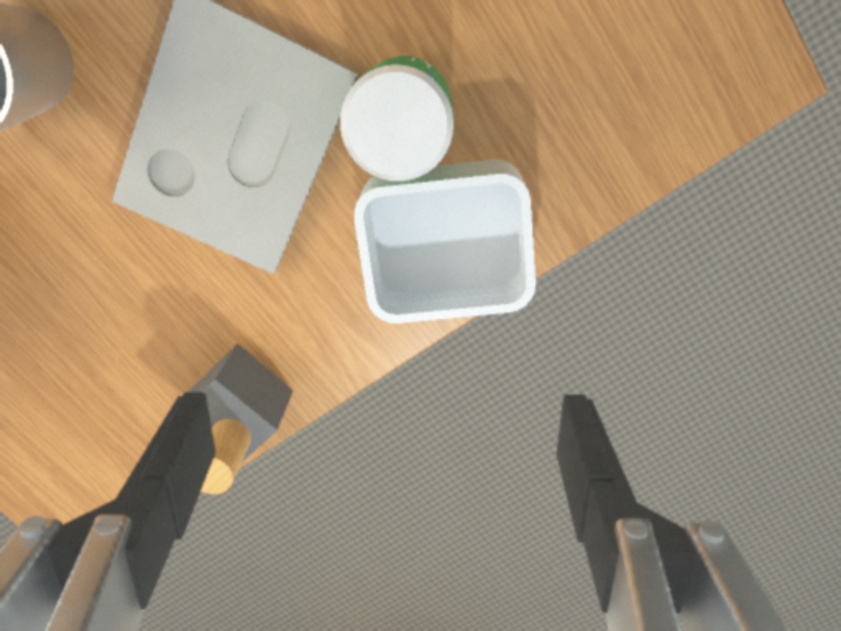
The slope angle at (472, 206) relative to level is 0°.
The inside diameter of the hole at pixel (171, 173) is 3.9 cm.
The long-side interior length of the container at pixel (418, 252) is 12.0 cm.
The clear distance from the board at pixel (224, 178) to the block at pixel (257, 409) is 8.3 cm.
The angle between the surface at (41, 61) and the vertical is 4°.
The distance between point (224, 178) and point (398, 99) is 19.1 cm.
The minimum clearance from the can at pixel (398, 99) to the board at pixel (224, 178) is 0.5 cm.
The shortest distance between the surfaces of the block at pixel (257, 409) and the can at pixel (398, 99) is 22.5 cm.
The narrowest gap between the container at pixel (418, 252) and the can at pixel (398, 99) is 1.4 cm.
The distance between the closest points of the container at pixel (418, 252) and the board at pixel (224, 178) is 4.0 cm.
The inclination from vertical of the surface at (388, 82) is 89°.
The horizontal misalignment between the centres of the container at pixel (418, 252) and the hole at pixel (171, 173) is 22.9 cm.
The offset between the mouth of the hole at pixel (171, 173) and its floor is 0.5 cm.
